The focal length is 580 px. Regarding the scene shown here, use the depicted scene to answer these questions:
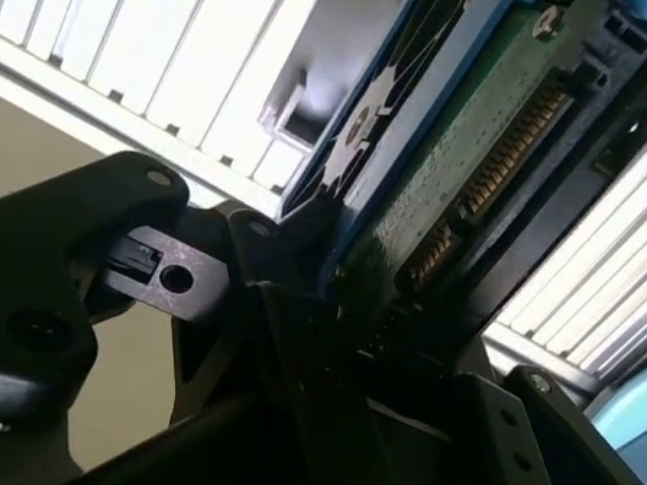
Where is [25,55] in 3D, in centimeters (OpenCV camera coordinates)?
(-18.6, -11.7, 36.3)

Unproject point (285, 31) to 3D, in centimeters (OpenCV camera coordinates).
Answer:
(-2.3, -12.8, 35.3)

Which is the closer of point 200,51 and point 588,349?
point 200,51

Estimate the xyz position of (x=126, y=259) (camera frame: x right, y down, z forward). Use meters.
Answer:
(-0.035, 0.003, 0.103)

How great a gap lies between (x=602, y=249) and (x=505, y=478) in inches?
15.34

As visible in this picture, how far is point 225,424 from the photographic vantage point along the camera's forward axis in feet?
0.255

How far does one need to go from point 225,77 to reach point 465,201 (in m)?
0.294

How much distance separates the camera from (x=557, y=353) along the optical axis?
0.471 meters

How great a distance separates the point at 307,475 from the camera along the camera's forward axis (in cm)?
6.7

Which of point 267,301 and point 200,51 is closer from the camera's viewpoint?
point 267,301

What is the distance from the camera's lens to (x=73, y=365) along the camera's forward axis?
2.70 inches

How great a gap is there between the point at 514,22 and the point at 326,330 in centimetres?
6.8

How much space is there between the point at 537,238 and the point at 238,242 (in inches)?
2.19

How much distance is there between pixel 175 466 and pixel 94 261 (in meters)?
0.041

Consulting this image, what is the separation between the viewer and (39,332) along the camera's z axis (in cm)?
7.0

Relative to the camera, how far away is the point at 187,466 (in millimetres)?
69

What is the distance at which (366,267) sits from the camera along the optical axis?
120 millimetres

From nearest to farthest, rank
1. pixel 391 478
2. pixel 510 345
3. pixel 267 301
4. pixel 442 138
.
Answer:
1. pixel 391 478
2. pixel 267 301
3. pixel 442 138
4. pixel 510 345

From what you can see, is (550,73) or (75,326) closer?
(75,326)

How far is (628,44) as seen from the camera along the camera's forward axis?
0.296ft

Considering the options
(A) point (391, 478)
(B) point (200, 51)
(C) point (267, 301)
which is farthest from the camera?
(B) point (200, 51)

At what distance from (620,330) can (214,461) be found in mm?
468

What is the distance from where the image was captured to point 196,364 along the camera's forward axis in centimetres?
10.6
